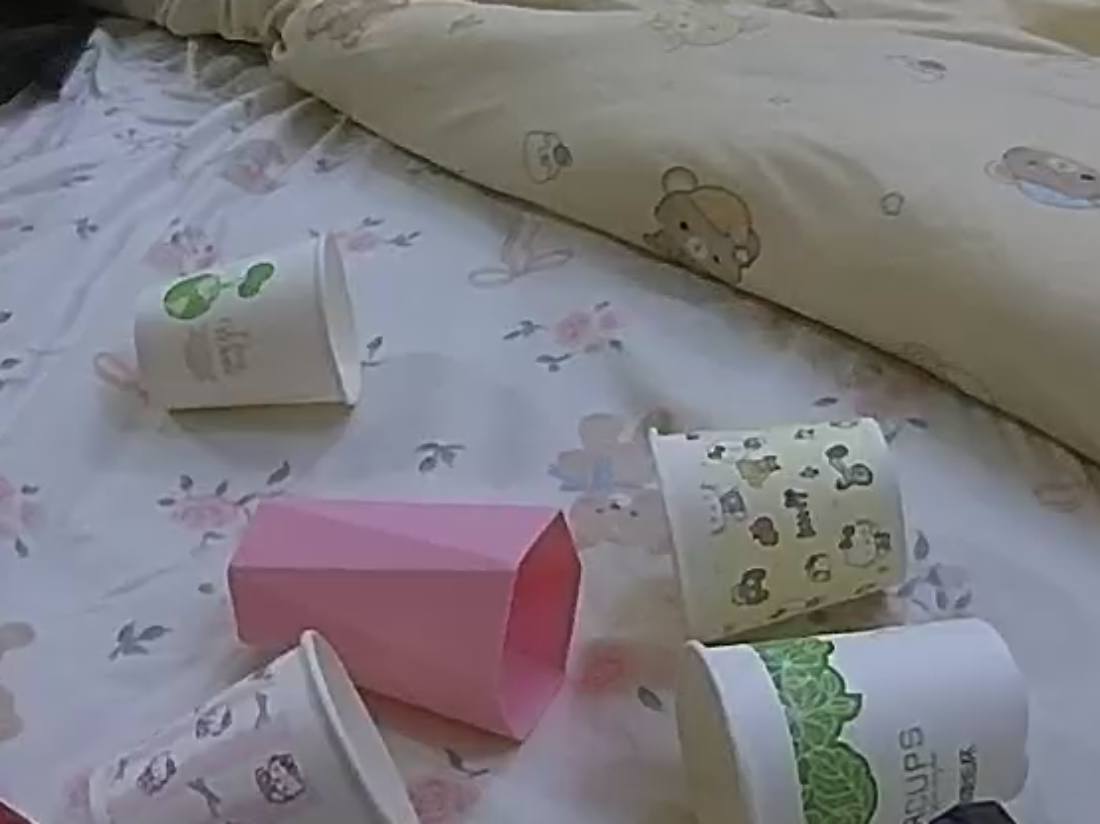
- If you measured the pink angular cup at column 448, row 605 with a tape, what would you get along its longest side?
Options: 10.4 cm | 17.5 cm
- 10.4 cm
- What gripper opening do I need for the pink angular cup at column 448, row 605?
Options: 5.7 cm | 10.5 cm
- 5.7 cm
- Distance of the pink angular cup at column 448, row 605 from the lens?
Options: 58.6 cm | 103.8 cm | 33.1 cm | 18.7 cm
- 33.1 cm
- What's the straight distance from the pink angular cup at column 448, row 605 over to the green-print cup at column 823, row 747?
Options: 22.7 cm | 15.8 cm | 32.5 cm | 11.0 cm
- 11.0 cm
